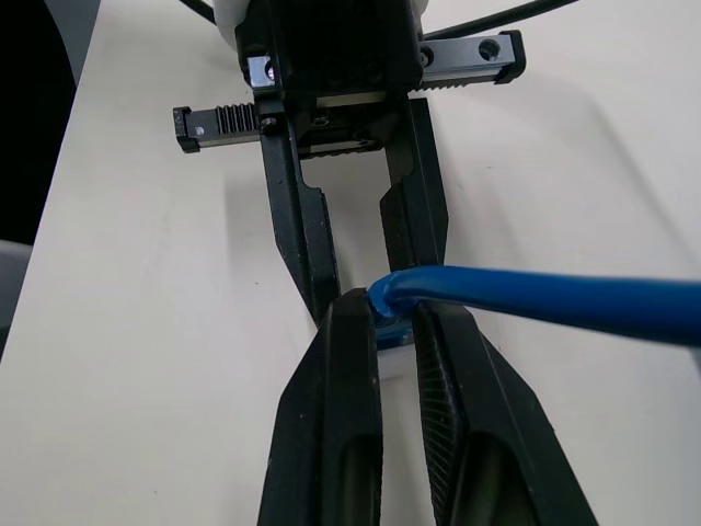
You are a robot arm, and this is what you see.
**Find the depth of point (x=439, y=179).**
5 inches.

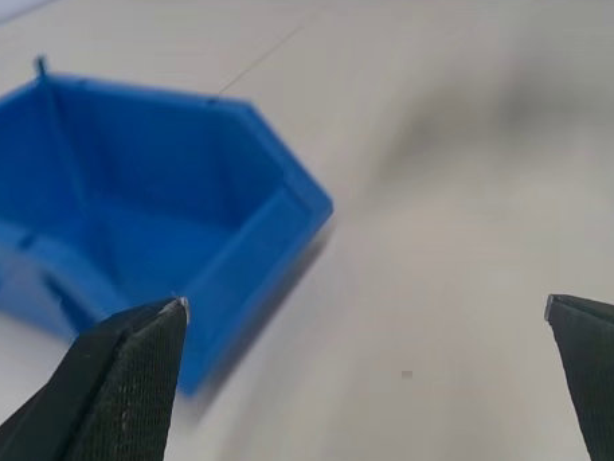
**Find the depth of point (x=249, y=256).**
9 inches.

